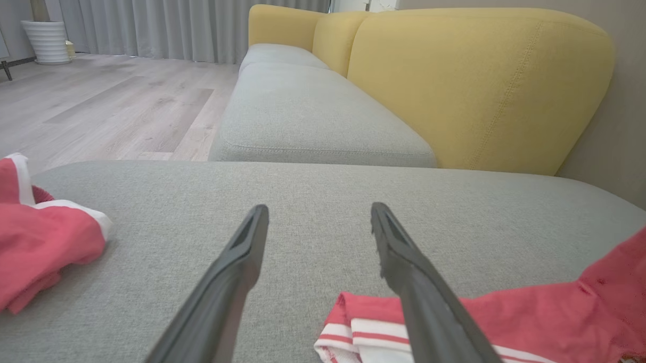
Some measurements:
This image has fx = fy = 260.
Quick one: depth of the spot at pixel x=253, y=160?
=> Approximately 0.557 metres.
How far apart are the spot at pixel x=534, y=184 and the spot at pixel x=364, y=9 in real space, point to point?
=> Roughly 2.197 metres in a straight line.
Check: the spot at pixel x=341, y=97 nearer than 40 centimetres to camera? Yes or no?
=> no
